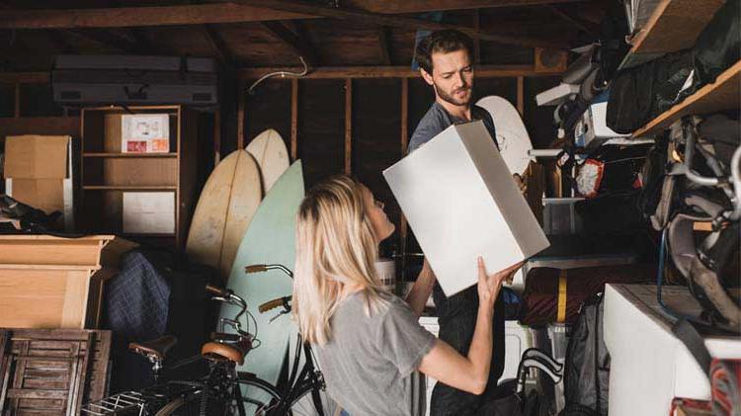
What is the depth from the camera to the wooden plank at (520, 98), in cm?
405.9
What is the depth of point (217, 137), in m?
4.309
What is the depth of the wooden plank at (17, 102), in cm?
446.5
